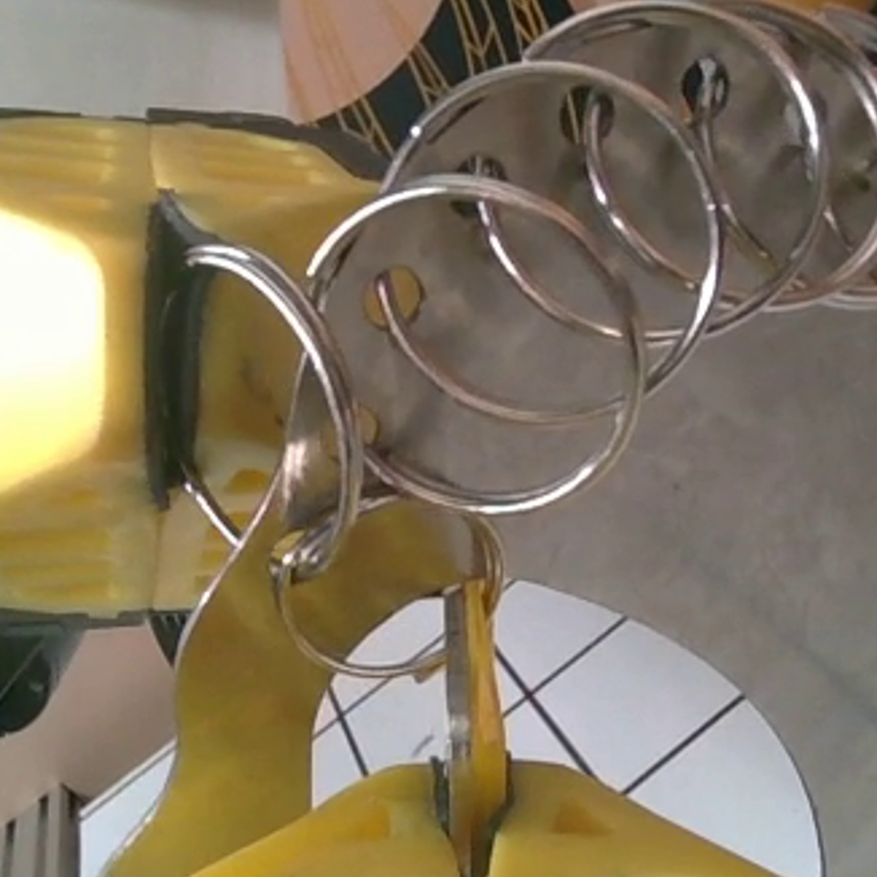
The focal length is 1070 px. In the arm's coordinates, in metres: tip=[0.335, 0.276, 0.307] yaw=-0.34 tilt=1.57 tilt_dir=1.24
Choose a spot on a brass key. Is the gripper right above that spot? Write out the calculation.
Brass key: at (472, 687)
Where the gripper would land: (480, 833)
Offset right in the picture ≈ 0.007 m
Offset up in the picture ≈ 0.000 m
Picture right, in the arm's axes = (cos(yaw), sin(yaw)) = (cos(-0.34), sin(-0.34)) = (0.943, -0.333)
Picture up, in the arm's axes = (-sin(yaw), cos(yaw)) = (0.333, 0.943)
Move = offset right × picture right + offset up × picture up = 0.007 × (0.943, -0.333) + 0.000 × (0.333, 0.943) = (0.007, -0.002) m
Target = tip + move = (0.335, 0.276) + (0.007, -0.002) = (0.342, 0.274) m
Length of the move = √(0.007² + (-0.002)²) = 0.007 m
Lined up (within 0.02 m)? 0.007 < 0.02, so yes
